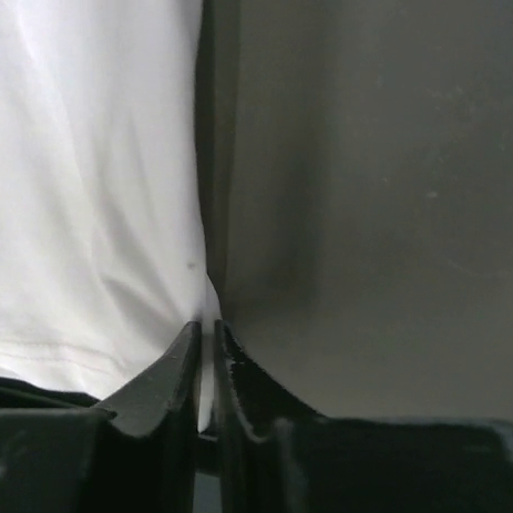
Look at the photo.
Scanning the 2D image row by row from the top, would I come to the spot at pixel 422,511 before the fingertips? No.
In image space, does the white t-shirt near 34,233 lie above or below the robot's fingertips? In the photo, the white t-shirt near 34,233 is above the robot's fingertips.
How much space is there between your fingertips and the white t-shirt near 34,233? Distance is 68 mm.
